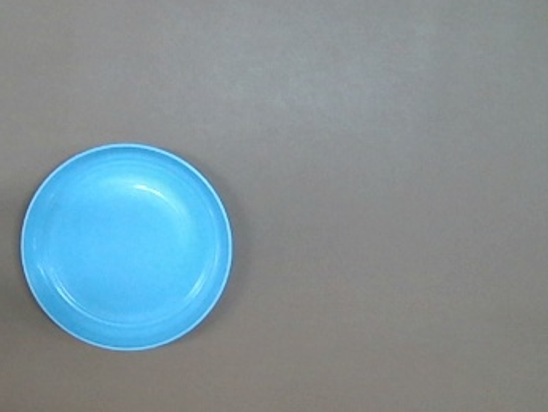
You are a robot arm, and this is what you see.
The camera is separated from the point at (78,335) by 56.3 cm.
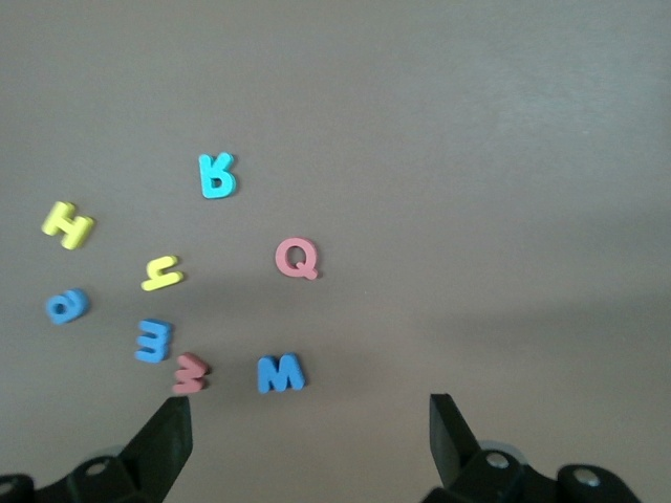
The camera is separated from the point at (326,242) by 32.5 cm.
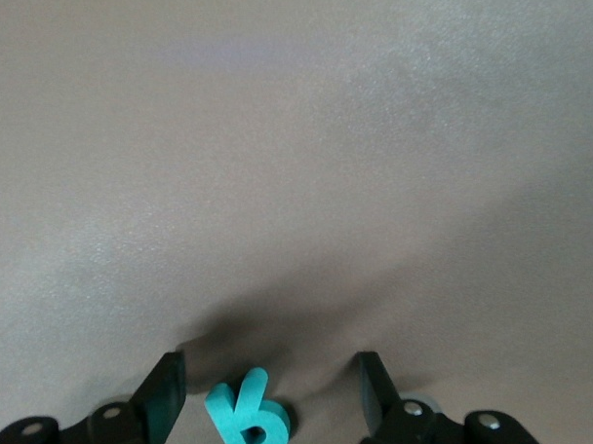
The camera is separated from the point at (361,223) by 14.2 cm.
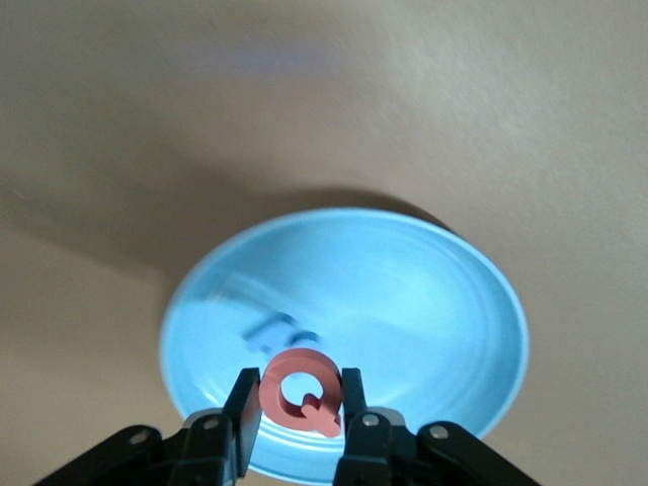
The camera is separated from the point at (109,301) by 21.7 cm.
